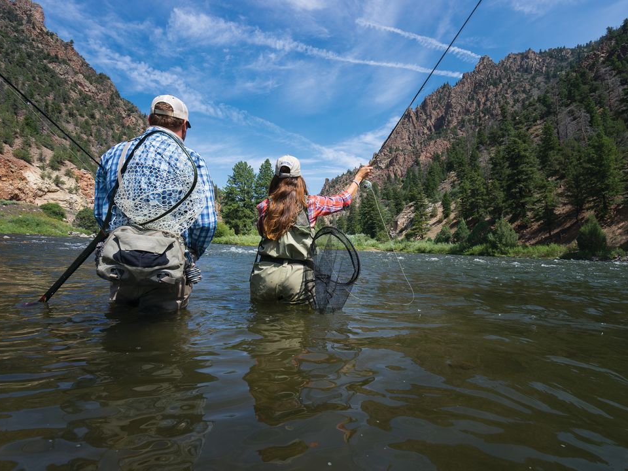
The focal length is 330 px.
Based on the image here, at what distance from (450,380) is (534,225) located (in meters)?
55.5

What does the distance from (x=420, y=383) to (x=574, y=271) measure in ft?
55.9

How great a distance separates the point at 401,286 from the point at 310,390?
20.9 ft

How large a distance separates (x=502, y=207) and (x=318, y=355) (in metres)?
57.1

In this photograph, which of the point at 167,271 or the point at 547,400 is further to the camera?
the point at 167,271

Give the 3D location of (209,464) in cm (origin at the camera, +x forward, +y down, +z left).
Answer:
(140, 97, 44)

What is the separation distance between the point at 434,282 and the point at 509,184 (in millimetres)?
49926

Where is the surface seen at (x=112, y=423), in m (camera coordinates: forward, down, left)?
(1.69, 0.96, 1.02)

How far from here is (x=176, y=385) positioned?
2.19 meters

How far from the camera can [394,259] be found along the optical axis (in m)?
21.5

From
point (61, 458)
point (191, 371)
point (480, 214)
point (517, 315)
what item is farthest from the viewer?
point (480, 214)

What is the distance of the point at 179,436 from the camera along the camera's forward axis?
5.24 feet

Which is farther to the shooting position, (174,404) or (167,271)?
(167,271)

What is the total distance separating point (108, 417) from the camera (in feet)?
5.71

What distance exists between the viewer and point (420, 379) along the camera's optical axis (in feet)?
8.05

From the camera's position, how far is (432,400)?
211 centimetres

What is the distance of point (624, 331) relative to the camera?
410 centimetres

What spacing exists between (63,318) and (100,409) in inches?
101

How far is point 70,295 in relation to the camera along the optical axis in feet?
17.1

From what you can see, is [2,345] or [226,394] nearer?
[226,394]

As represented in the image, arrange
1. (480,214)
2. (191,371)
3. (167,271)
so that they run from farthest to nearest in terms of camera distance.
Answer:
1. (480,214)
2. (167,271)
3. (191,371)

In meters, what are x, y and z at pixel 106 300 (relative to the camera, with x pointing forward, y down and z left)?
(4.94, 0.97, 3.07)

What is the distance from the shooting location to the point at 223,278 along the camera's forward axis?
8.52 meters
